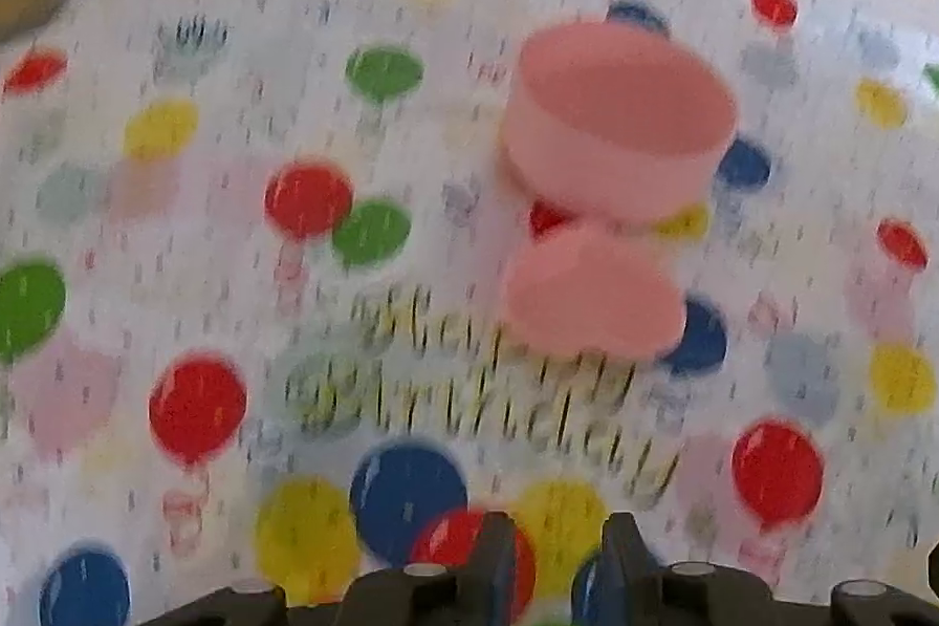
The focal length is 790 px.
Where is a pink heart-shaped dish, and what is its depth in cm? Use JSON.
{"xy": [581, 286], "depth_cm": 33.0}
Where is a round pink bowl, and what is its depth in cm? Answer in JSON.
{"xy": [587, 79], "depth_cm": 38.5}
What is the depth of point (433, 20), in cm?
44.7
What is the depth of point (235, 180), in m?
0.34
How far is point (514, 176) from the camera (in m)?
0.38
